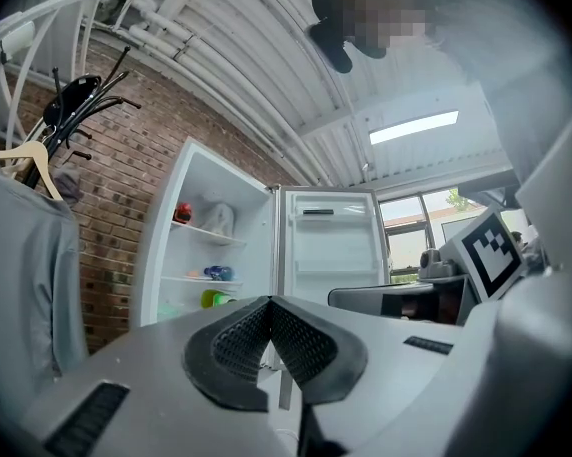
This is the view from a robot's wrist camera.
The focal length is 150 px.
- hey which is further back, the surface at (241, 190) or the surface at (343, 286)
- the surface at (241, 190)
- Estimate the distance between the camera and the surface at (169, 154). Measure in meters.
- around 0.776 metres
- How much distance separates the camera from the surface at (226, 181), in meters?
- around 0.593 metres
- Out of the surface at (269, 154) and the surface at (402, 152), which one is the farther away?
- the surface at (402, 152)
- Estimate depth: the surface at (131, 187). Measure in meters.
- around 0.572 metres
